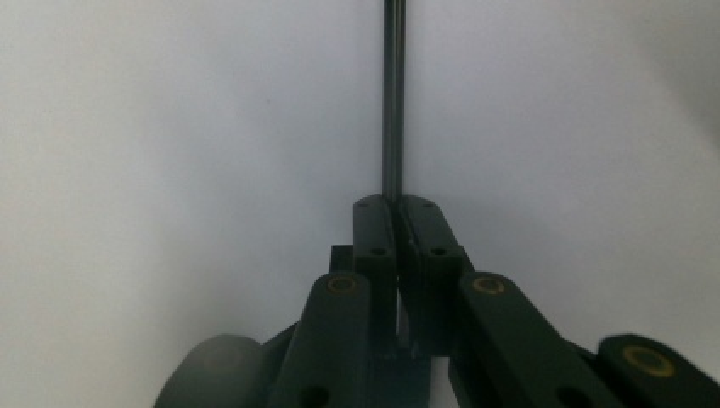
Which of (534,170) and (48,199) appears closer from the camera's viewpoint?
(534,170)

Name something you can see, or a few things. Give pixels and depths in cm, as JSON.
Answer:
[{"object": "rod", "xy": [391, 94], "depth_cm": 10.3}]

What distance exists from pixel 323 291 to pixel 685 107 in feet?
0.347

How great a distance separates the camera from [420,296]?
0.075m

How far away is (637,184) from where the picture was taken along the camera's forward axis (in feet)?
0.328

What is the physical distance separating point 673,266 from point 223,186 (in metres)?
0.132

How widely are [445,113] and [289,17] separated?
0.175 ft

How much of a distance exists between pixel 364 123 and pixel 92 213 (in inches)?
3.75

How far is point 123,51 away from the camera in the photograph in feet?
0.377

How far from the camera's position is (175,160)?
0.116 meters

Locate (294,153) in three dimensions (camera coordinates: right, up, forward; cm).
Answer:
(-2.0, 1.5, 11.1)

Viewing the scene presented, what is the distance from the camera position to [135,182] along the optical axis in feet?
0.390

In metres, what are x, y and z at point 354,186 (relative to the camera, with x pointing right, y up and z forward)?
(-0.002, 0.005, 0.110)

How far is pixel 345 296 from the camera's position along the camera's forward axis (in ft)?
0.214

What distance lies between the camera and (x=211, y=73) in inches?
4.41

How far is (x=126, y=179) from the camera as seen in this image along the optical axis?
0.119 metres

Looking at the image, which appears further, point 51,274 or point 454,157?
point 51,274
